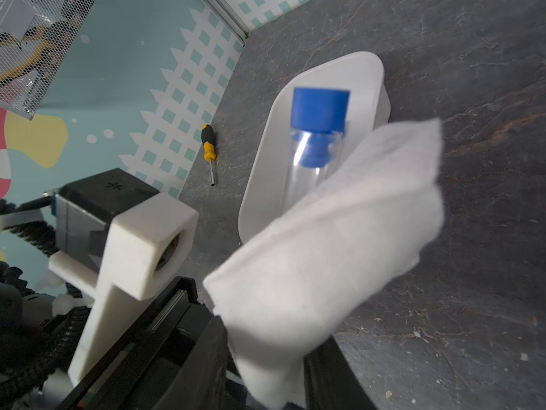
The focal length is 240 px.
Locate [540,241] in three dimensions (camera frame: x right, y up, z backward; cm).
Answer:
(20.4, -2.6, -19.6)

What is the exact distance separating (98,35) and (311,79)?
529 millimetres

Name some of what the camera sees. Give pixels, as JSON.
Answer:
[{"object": "slim clear test tube", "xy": [303, 180]}, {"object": "soft wipe cloth", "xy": [333, 256]}]

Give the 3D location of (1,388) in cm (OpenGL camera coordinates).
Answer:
(-12.6, -7.9, -10.9)

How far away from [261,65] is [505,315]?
588mm

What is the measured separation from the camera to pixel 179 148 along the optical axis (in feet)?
2.297

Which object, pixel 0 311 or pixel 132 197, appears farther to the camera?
pixel 0 311

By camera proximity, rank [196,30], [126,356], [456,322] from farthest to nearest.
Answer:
1. [196,30]
2. [456,322]
3. [126,356]

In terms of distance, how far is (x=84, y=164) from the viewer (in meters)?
0.556

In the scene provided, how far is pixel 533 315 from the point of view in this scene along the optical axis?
0.613 feet

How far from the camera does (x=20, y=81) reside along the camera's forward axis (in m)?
0.366

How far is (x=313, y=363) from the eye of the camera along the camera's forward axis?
75 mm

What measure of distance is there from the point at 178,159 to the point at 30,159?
32.3 centimetres

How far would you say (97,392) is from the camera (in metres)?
0.105

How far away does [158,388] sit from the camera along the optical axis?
0.365ft

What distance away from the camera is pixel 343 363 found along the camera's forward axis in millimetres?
72

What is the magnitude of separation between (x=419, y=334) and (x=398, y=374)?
39 millimetres

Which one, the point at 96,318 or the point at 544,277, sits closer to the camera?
the point at 96,318
